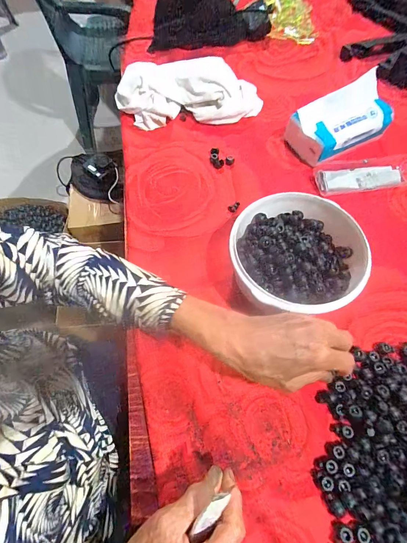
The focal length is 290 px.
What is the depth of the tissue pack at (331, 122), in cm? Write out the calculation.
Edges: (292, 149), (382, 100)
True size ≈ 17.5 cm
Apparent size = √((382 − 292)² + (149 − 100)²) = 102 px
Depth = focal length × true size ÷ apparent size = 290 × 17.5 ÷ 102 = 49.8 cm
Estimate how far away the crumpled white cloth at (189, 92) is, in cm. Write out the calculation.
Edges: (115, 99), (256, 87)
True size ≈ 26.2 cm
Apparent size = √((256 − 115)² + (99 − 87)²) = 142 px
Depth = focal length × true size ÷ apparent size = 290 × 26.2 ÷ 142 = 53.5 cm
